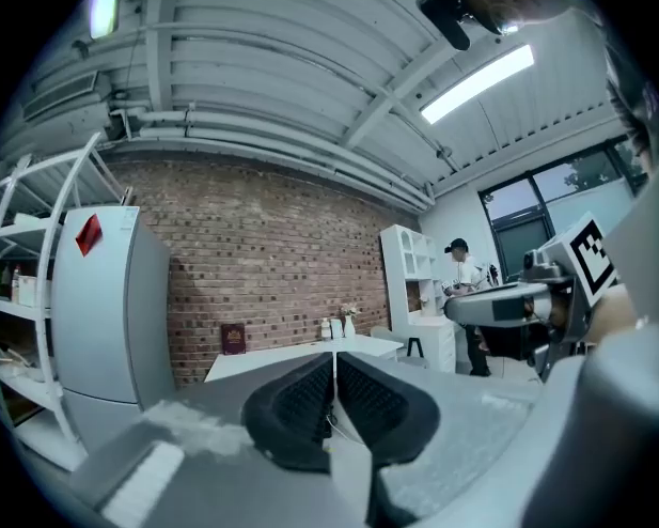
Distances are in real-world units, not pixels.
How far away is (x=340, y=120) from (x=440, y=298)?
2.576m

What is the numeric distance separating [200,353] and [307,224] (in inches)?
55.19

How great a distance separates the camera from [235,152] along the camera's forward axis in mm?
1286

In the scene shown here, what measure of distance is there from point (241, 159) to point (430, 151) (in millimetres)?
2344

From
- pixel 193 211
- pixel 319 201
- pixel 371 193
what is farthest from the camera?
pixel 371 193

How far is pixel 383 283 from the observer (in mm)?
1895

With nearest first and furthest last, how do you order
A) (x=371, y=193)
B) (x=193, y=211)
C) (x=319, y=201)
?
1. (x=193, y=211)
2. (x=319, y=201)
3. (x=371, y=193)

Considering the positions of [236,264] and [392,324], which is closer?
[236,264]

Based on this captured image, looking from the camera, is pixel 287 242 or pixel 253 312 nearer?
pixel 253 312

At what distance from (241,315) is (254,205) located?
0.937 meters

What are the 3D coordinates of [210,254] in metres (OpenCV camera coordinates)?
(-0.901, -0.074, 1.070)

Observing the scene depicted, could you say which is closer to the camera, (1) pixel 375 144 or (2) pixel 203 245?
(2) pixel 203 245

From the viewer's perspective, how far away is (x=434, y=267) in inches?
85.25

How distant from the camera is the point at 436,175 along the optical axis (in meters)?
2.203

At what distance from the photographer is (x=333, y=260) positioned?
161.1 centimetres

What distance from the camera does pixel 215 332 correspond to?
0.965m

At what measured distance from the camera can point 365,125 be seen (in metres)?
1.264

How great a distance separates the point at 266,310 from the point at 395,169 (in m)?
2.492

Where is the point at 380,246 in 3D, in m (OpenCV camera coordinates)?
(0.660, -0.229, 2.014)

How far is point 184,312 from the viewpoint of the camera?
0.887m

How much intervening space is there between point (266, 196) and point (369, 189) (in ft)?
4.491

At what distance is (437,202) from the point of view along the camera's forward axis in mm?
2417

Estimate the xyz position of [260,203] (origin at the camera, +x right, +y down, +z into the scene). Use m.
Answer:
(-0.627, -0.549, 1.353)
